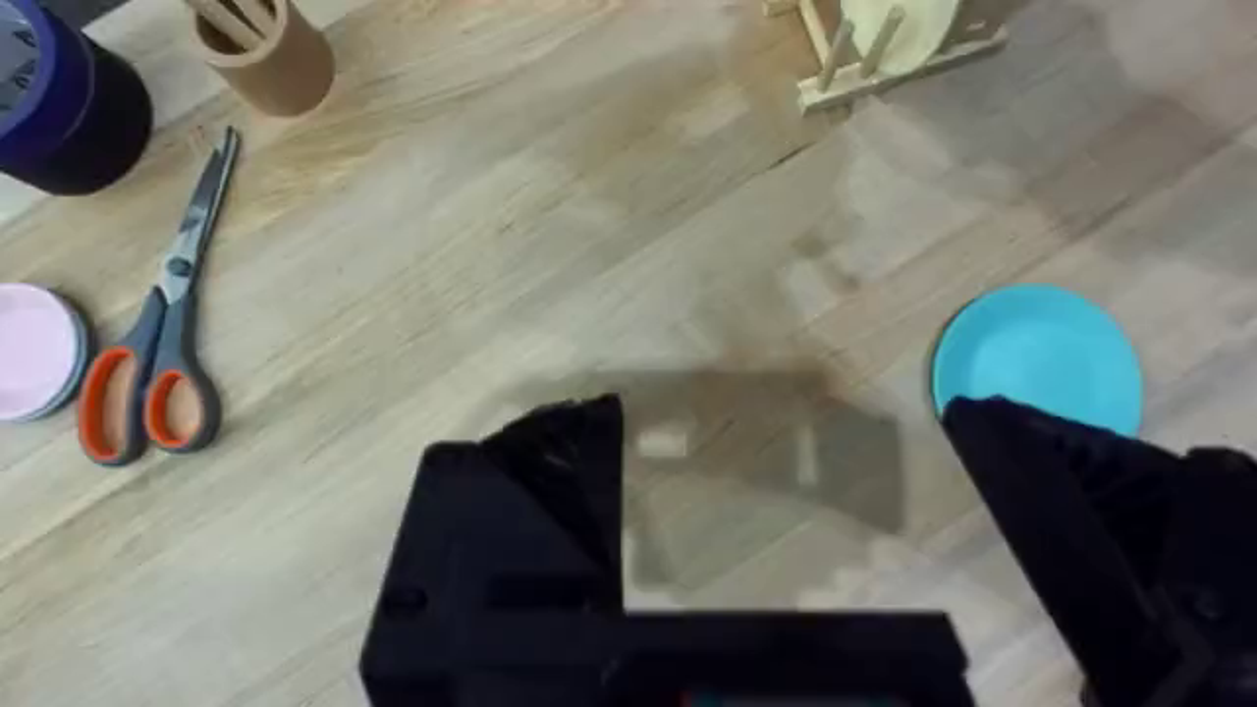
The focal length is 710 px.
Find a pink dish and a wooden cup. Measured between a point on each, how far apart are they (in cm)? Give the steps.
Pink dish: at (30, 350), depth: about 41.7 cm
Wooden cup: at (266, 50), depth: about 38.8 cm
Offset in the image plane: about 22.3 cm
Depth offset = 41.7 - 38.8 = 2.9 cm
Distance = sqrt(offset in the image plane^2 + depth offset^2) = sqrt(22.3^2 + 2.9^2) = 22.5 cm
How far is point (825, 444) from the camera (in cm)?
40.7
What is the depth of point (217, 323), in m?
0.427
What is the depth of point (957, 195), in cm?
42.3
